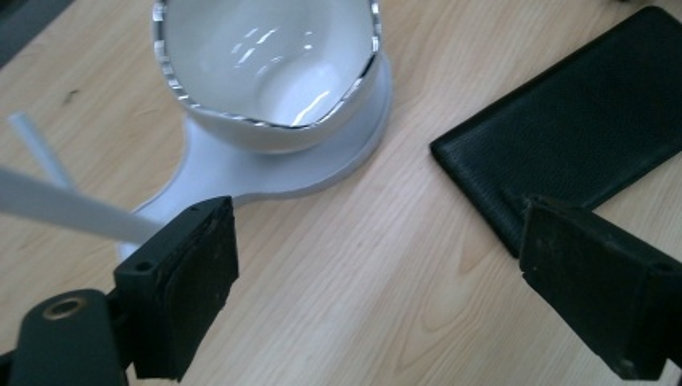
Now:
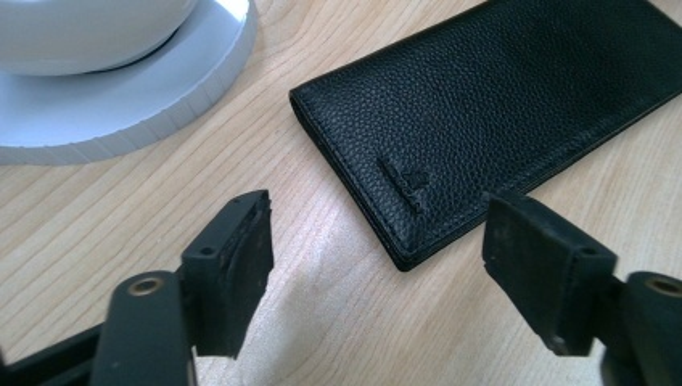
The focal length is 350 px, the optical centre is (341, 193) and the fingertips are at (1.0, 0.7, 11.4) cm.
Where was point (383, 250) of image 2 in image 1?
[501, 246]
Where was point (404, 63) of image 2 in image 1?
[506, 116]
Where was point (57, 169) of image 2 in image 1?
[286, 202]
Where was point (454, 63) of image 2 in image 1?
[543, 115]
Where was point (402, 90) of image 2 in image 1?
[506, 137]
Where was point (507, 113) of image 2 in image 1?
[586, 151]
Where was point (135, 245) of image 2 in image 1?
[345, 248]
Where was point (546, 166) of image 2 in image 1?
[615, 187]
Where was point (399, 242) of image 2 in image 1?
[513, 240]
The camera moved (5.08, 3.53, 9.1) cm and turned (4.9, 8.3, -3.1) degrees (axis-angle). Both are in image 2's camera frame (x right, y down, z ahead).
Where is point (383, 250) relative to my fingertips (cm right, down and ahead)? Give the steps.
Same point in image 1: (501, 246)
Lens distortion: small
With the camera's turn undone = (501, 246) rotated by (-4.9, -8.3, 3.1) degrees = (442, 280)
Disparity in x = 442 - 383 = 59 px
Pixels from centre = 442 - 341 = 101 px
Depth = (focal length × move right - pixels from centre × move ahead) / disparity = (350 × 5.08 - 101 × 9.1) / 59 = (1778 - 919.1) / 59 = 858.9 / 59 = 14.6 cm
Right of the camera = (x - centre x) × depth / focal length = (383 - 341) × 14.6 / 350 = 1.8 cm
Down from the camera = (y - centre y) × depth / focal length = (250 - 193) × 14.6 / 350 = 2.4 cm
From the fingertips = (right, down, depth) - fingertips = (1.8, 2.4, 14.6) - (1.0, 0.7, 11.4) = (0.8, 1.7, 3.2) cm
Between the fingers? no
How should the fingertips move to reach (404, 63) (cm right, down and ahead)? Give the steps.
Same point in image 1: (506, 116)
Lens distortion: small
With the camera's turn undone = (506, 116) rotated by (-4.9, -8.3, 3.1) degrees = (449, 157)
Disparity in y = 157 - 63 = 94 px
Pixels from centre = 157 - 193 = -36 px
Depth = (focal length × move down - pixels from centre × move ahead) / disparity = (350 × 3.53 - (-36) × 9.1) / 94 = (1235.5 - (-327.6)) / 94 = 1563.1 / 94 = 16.6 cm
Right of the camera = (x - centre x) × depth / focal length = (404 - 341) × 16.6 / 350 = 3.0 cm
Down from the camera = (y - centre y) × depth / focal length = (63 - 193) × 16.6 / 350 = -6.2 cm
From the fingertips = (right, down, depth) - fingertips = (3.0, -6.2, 16.6) - (1.0, 0.7, 11.4) = (2.0, -6.9, 5.2) cm
Between the fingers? no
